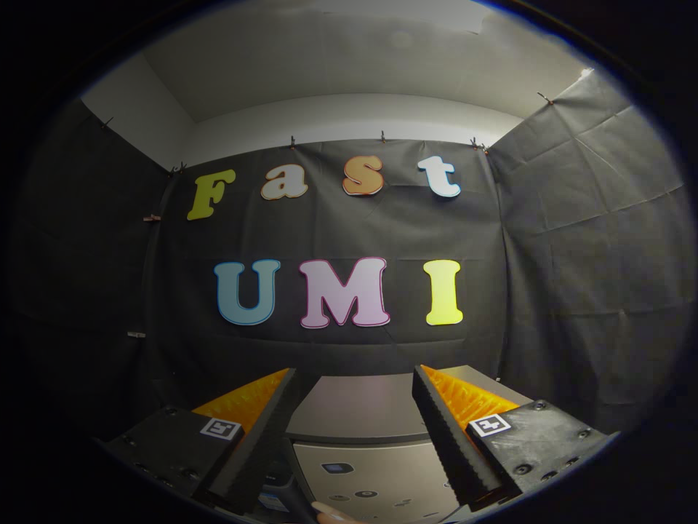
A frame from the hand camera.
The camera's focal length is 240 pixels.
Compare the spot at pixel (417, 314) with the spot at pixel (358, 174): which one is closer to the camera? spot at pixel (417, 314)
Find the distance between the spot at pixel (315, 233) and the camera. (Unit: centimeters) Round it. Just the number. 102
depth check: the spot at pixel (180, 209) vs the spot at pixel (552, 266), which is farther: spot at pixel (180, 209)
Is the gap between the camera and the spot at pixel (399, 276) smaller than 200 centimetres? yes
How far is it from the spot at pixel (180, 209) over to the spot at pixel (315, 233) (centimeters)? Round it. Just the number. 90
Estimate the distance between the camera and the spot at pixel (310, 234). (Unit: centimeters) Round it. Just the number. 102
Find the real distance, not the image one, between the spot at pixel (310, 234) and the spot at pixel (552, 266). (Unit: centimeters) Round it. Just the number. 99
